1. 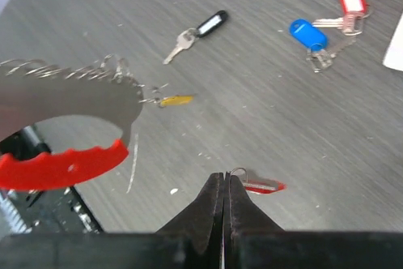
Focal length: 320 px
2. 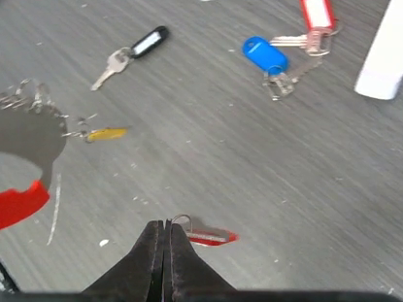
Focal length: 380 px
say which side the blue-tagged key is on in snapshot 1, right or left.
right
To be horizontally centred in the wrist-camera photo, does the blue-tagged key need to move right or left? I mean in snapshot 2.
left
